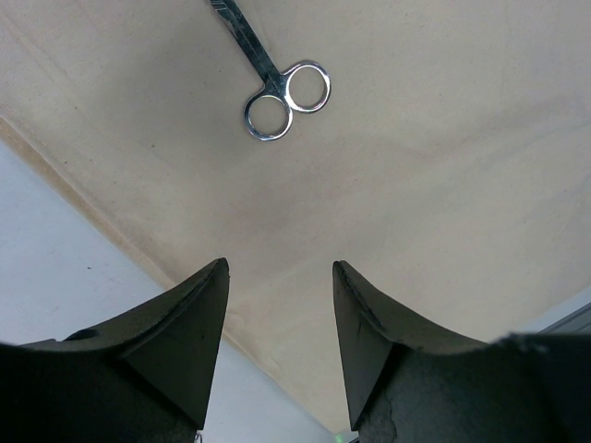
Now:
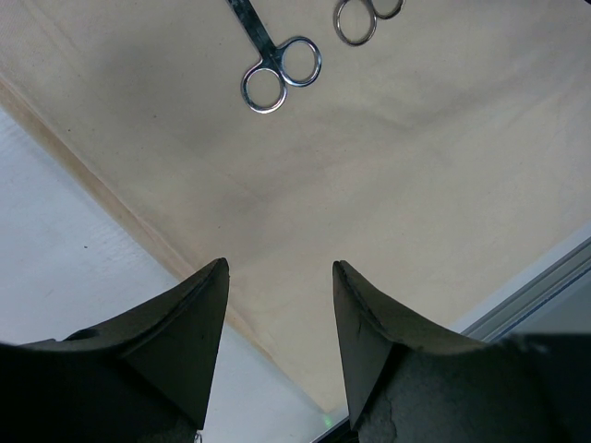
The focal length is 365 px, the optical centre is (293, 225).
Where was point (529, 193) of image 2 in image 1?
[574, 223]
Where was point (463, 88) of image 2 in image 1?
[497, 111]
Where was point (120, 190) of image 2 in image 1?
[119, 218]
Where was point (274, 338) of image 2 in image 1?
[280, 361]
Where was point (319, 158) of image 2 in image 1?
[329, 186]
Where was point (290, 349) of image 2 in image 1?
[296, 372]
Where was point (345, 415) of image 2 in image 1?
[356, 437]
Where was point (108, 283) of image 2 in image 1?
[111, 304]
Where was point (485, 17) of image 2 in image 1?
[527, 33]
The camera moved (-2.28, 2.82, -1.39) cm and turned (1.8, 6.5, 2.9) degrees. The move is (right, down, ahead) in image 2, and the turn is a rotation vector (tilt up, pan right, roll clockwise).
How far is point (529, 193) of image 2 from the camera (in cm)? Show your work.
Same point in image 1: (574, 223)
Lens distortion: small
With the camera's turn undone = (574, 223) rotated by (-1.8, -6.5, -2.9) degrees = (513, 222)
Shift in y = 222 - 193 = 29 px
Pixels from centre = 222 - 225 = -3 px
Depth = (focal length * move down - pixels from centre * move ahead) / shift = (365 * 2.82 - (-3) * (-1.39)) / 29 = (1029.3 - 4.17) / 29 = 1025.13 / 29 = 35.3 cm
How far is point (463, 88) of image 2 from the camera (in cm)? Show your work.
Same point in image 1: (497, 111)
Lens distortion: small
With the camera's turn undone = (497, 111) rotated by (-1.8, -6.5, -2.9) degrees = (439, 121)
Shift in y = 121 - 88 = 33 px
Pixels from centre = 121 - 225 = -104 px
Depth = (focal length * move down - pixels from centre * move ahead) / shift = (365 * 2.82 - (-104) * (-1.39)) / 33 = (1029.3 - 144.56) / 33 = 884.74 / 33 = 26.8 cm
